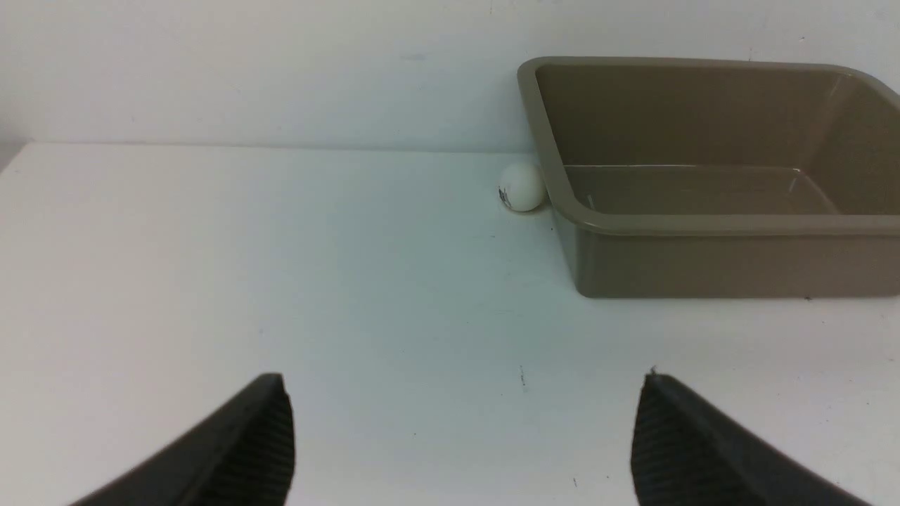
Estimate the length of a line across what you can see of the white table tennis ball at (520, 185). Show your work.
Physical size: about 4.0 cm
Opposite edges: (514, 162), (527, 210)
Size in pixels = sqrt((527 - 514)^2 + (210 - 162)^2) = 50 px
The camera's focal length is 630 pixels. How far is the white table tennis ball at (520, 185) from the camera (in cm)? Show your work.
Depth = focal length * physical size / size in pixels = 630 * 4.0 / 50 = 50.4 cm
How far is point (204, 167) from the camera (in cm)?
54.8
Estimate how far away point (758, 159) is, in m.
0.591
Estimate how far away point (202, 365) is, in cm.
39.1
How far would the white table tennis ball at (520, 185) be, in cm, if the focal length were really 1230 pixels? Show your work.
Depth = focal length * physical size / size in pixels = 1230 * 4.0 / 50 = 98.4 cm
